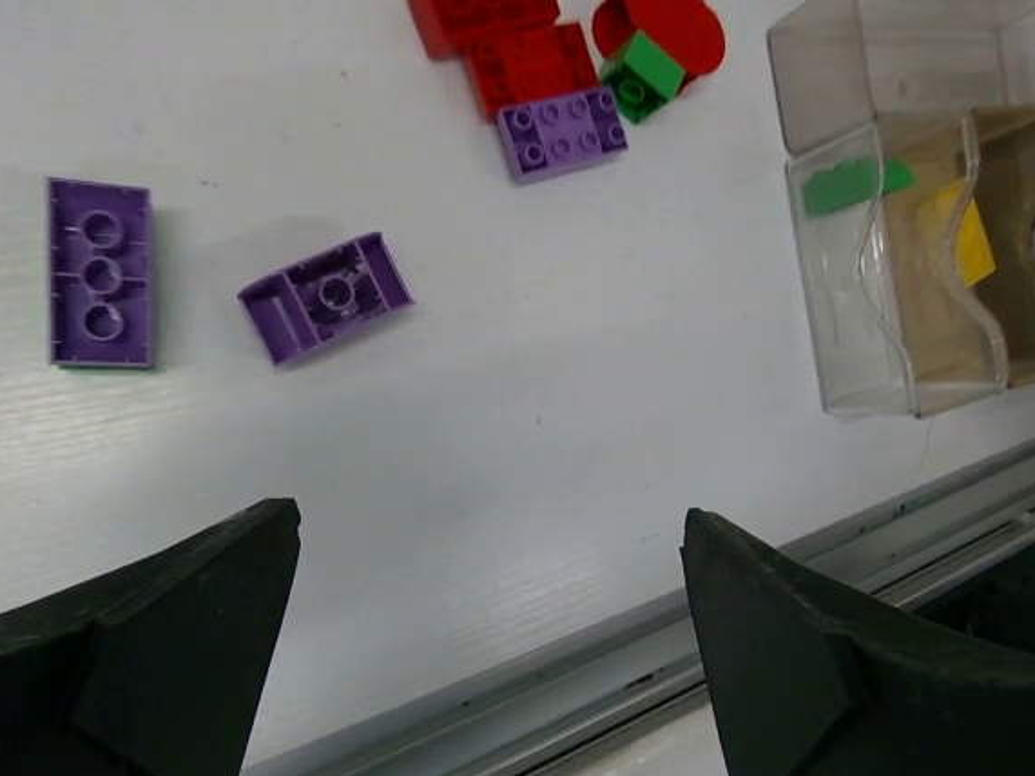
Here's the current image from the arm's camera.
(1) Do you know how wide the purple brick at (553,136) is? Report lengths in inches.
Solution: 1.3 in wide.
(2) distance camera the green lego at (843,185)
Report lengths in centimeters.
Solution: I'd estimate 38.6 cm.
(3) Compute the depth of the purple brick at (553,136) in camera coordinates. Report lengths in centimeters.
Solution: Roughly 33.2 cm from the viewpoint.
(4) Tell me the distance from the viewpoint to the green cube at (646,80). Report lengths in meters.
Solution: I'd say 0.339 m.
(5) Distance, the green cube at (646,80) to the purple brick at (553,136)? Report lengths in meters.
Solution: Around 0.055 m.
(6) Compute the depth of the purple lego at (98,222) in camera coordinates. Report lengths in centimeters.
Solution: Close to 24.6 cm.
